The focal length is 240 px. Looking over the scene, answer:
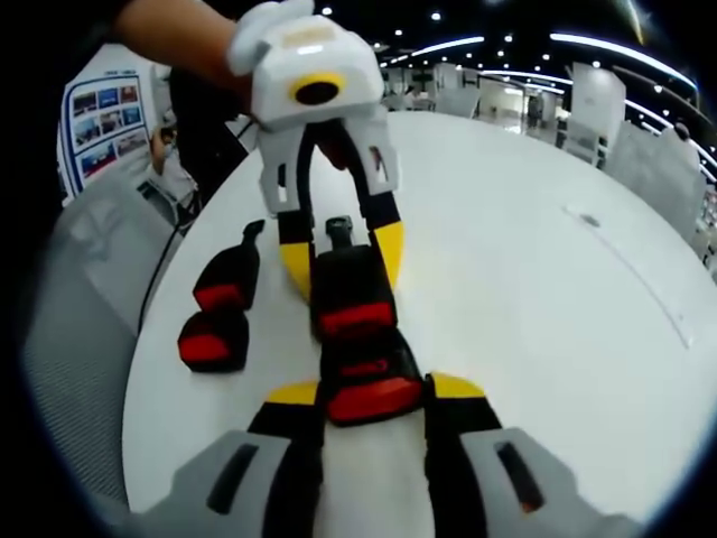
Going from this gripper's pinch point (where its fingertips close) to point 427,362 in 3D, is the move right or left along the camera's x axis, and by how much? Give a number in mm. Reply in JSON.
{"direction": "right", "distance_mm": 32}

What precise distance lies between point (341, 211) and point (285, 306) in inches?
5.91

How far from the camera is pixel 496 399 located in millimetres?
106

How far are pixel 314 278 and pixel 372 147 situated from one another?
0.315ft

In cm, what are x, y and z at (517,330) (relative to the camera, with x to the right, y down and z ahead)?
(10.4, 3.8, 13.6)

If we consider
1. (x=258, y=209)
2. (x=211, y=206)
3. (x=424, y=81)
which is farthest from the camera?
(x=424, y=81)

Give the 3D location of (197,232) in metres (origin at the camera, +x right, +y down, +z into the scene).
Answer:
(-0.273, -0.068, 0.307)

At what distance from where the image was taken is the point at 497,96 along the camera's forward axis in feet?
12.362

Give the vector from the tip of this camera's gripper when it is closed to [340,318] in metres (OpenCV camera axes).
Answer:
(-0.019, -0.037, 0.004)

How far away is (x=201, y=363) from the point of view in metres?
0.122

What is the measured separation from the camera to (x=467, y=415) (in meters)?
0.065

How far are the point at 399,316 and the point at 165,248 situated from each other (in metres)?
0.360

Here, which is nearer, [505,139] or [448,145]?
[448,145]

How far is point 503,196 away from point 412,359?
288 millimetres

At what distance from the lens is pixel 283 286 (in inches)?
7.59

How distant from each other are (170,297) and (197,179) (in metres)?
1.123

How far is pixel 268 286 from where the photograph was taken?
0.640ft

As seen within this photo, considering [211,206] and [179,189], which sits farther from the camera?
[179,189]

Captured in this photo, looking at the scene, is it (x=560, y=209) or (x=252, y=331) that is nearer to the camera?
(x=252, y=331)

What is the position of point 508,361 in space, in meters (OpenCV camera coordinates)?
(0.088, 0.054, 0.122)

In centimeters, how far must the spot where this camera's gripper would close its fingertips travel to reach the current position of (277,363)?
6.4

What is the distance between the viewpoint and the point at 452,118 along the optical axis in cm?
101.0

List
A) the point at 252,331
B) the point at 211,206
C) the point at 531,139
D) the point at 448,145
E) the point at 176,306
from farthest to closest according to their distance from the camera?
the point at 531,139 > the point at 448,145 > the point at 211,206 > the point at 176,306 > the point at 252,331

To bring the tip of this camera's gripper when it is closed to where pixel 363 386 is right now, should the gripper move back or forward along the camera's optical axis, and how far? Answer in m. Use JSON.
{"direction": "back", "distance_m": 0.029}

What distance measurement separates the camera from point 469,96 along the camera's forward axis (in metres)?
1.087

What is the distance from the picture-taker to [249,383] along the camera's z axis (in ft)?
0.421

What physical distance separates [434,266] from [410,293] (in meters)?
0.037
